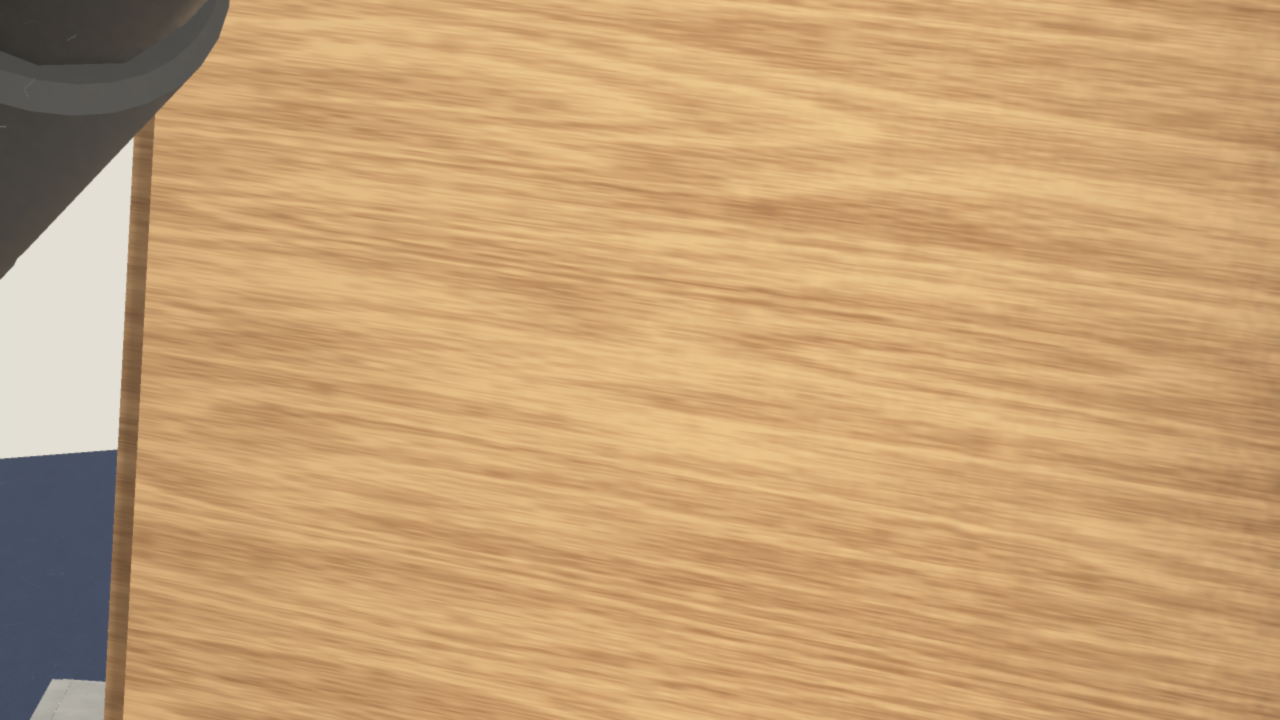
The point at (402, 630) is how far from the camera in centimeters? 63.0
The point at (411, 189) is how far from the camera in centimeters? 61.6
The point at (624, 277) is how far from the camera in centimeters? 60.1
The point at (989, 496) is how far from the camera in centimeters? 57.8
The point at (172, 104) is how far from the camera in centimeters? 63.5
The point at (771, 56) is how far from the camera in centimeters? 58.4
